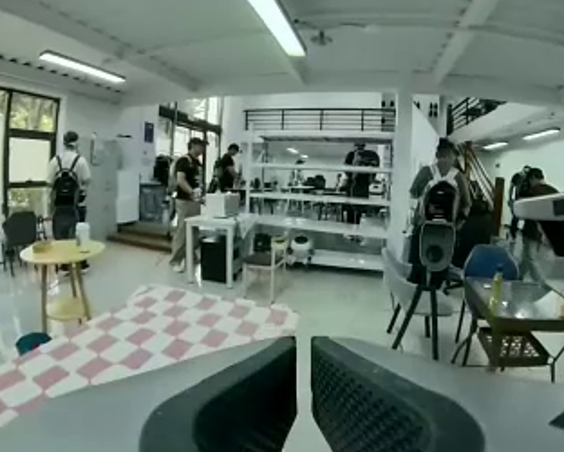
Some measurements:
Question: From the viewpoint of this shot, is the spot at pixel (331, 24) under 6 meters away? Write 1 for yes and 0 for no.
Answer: 1

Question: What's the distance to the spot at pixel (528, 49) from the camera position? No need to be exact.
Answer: In this image, the depth of the spot at pixel (528, 49) is roughly 2.3 meters.

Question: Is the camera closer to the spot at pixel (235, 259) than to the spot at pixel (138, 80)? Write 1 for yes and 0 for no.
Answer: 1

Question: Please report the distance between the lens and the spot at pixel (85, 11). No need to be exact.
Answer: The spot at pixel (85, 11) lies at roughly 2.2 meters from the camera.

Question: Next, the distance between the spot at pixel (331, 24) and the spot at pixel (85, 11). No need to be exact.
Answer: Measured point to point, the spot at pixel (331, 24) and the spot at pixel (85, 11) are 2.7 meters apart.

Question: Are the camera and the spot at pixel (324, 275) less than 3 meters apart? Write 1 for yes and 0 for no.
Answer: 0

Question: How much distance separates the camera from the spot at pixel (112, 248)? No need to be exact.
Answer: As far as I can tell, the spot at pixel (112, 248) is 4.7 meters from the camera.

